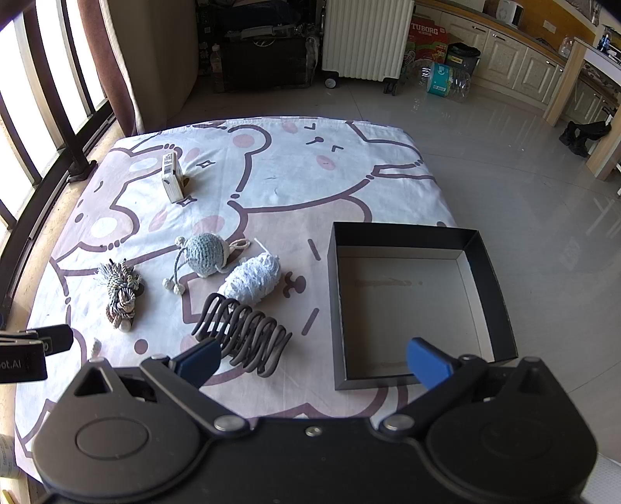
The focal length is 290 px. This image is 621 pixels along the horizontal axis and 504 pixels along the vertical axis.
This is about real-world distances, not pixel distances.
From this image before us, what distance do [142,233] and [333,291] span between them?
309 millimetres

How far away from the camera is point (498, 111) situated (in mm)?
1174

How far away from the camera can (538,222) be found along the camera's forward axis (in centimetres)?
72.2

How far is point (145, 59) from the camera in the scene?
0.51 meters

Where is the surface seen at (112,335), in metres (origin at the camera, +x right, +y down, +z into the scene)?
(-0.266, 0.085, 0.304)

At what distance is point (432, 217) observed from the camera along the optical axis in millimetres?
439

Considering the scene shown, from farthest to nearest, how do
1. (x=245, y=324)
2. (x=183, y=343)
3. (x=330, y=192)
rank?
(x=330, y=192), (x=183, y=343), (x=245, y=324)

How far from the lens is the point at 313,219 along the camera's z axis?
41.6cm

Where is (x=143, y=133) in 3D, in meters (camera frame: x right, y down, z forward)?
(-0.438, -0.347, 0.579)

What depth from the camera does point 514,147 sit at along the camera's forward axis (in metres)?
0.97

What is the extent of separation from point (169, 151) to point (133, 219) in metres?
0.19

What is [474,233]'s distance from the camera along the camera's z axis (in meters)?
0.34

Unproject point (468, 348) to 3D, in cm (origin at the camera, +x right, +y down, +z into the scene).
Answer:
(19.2, 9.9, 32.2)

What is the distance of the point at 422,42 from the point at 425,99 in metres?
0.40

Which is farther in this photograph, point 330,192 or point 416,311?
point 330,192

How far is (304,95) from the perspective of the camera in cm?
101.2

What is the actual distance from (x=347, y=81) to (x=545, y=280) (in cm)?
113.4

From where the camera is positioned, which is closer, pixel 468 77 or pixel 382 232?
pixel 382 232

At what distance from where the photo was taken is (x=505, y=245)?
0.65 meters

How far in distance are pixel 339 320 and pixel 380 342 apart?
0.08m

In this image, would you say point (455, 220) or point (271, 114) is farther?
point (271, 114)

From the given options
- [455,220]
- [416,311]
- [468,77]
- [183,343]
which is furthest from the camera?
[468,77]

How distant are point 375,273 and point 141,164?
0.50m
